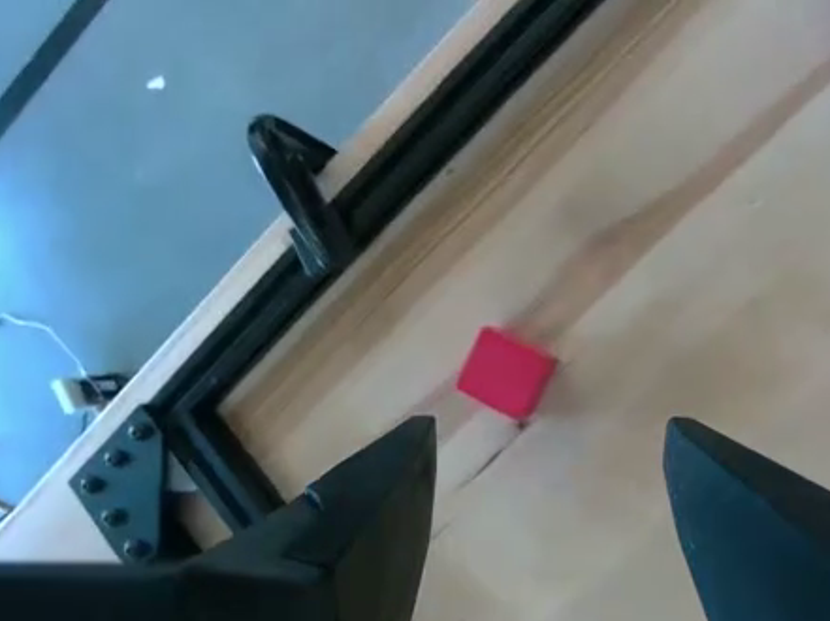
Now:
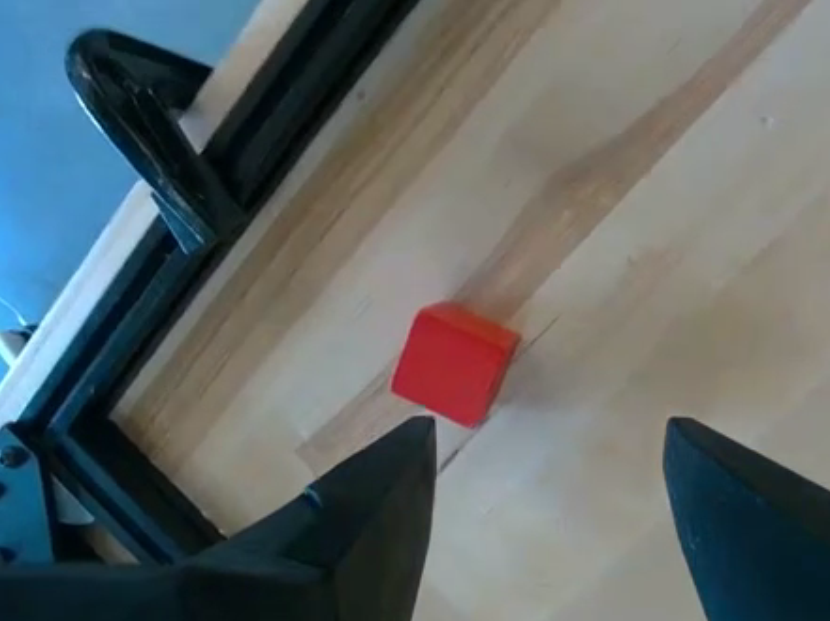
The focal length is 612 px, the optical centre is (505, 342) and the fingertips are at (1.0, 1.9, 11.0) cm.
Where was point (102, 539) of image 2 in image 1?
[198, 506]
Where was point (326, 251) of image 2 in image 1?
[411, 285]
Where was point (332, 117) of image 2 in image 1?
[428, 185]
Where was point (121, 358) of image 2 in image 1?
[240, 357]
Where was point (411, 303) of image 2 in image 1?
[474, 325]
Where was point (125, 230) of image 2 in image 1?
[260, 256]
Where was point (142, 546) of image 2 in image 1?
[232, 513]
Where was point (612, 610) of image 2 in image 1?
[619, 602]
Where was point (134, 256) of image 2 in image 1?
[267, 275]
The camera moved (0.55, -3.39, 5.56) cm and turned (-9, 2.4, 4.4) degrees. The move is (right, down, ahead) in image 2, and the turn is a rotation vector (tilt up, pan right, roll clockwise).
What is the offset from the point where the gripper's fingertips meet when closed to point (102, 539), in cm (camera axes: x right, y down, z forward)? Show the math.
Same point in image 1: (198, 506)
Lens distortion: small
Without the rotation = (198, 506) rotated by (9, -2.4, -4.4) degrees = (186, 432)
Disparity in y = 432 - 539 = -107 px
Pixels from centre = 432 - 342 = 90 px
Depth = (focal length · move down - pixels from centre · move ahead) / disparity = (612 · (-3.39) - 90 · 5.56) / (-107) = (-2074.68 - 500.4) / (-107) = -2575.08 / (-107) = 24.1 cm
Right of the camera ≈ -16.1 cm
Down from the camera ≈ 7.8 cm
Offset = (right, down, depth) - fingertips = (-16.1, 7.8, 24.1) - (1.0, 1.9, 11.0) = (-17.1, 5.9, 13.1) cm
Between the fingers? no
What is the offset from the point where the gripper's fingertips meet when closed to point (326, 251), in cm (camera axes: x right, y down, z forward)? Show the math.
Same point in image 1: (411, 285)
Lens distortion: small
Without the rotation = (411, 285) rotated by (9, -2.4, -4.4) degrees = (374, 194)
Disparity in y = 194 - 251 = -57 px
Pixels from centre = 194 - 342 = -148 px
Depth = (focal length · move down - pixels from centre · move ahead) / disparity = (612 · (-3.39) - (-148) · 5.56) / (-57) = (-2074.68 - (-822.88)) / (-57) = -1251.8 / (-57) = 22.0 cm
Right of the camera = (x - centre x) · depth / focal length = (326 - 505) · 22.0 / 612 = -6.4 cm
Down from the camera = (y - centre y) · depth / focal length = (251 - 342) · 22.0 / 612 = -3.3 cm
Offset = (right, down, depth) - fingertips = (-6.4, -3.3, 22.0) - (1.0, 1.9, 11.0) = (-7.4, -5.2, 11.0) cm
Between the fingers? no
